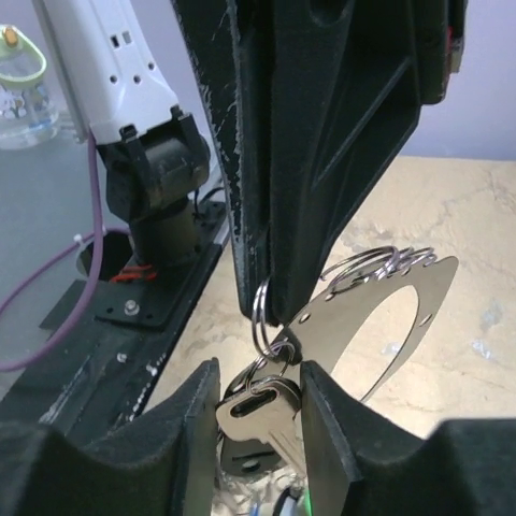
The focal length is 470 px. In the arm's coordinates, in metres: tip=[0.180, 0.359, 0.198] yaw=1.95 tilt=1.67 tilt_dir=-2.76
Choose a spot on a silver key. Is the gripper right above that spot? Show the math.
Silver key: pixel (256, 414)
Spot straight below the gripper: (260, 347)
Offset right in the picture ≈ -0.002 m
Offset up in the picture ≈ -0.023 m
Picture right, in the arm's axes = (cos(yaw), sin(yaw)) = (cos(1.95), sin(1.95)) = (-0.370, 0.929)
Picture up, in the arm's axes = (-sin(yaw), cos(yaw)) = (-0.929, -0.370)
Move = offset right × picture right + offset up × picture up = -0.002 × (-0.370, 0.929) + (-0.023) × (-0.929, -0.370) = (0.022, 0.007) m
New position = tip + move = (0.180, 0.359) + (0.022, 0.007) = (0.202, 0.366) m
Distance to move = √(0.022² + 0.007²) = 0.023 m
Lined up (within 0.02 m)? 0.023 ≥ 0.02, so no
